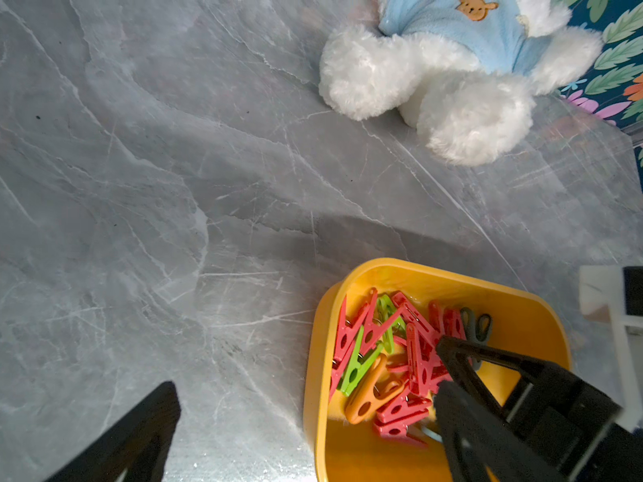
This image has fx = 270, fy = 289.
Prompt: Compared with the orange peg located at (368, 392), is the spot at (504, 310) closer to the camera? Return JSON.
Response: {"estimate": false}

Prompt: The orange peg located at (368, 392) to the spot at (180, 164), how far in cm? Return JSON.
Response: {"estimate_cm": 24.2}

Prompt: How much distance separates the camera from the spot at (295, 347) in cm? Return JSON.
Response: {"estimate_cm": 23.1}

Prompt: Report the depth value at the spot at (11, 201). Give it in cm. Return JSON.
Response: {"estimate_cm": 17.9}

